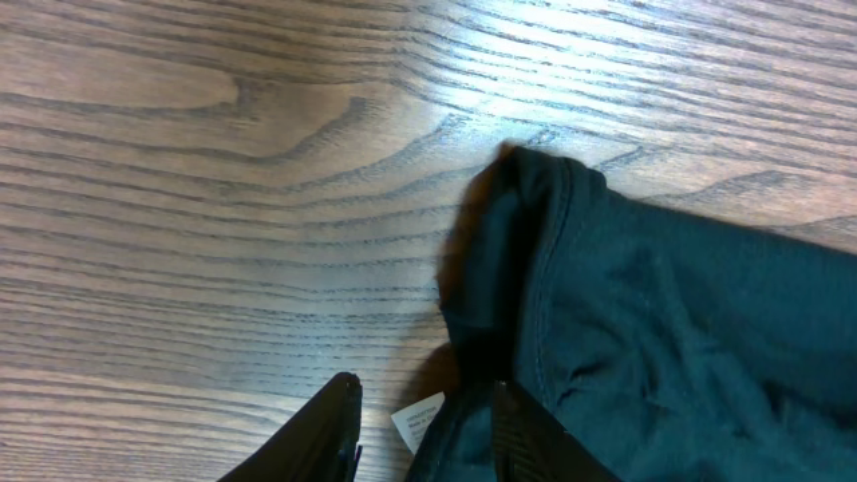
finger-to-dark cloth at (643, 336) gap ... 108 mm.
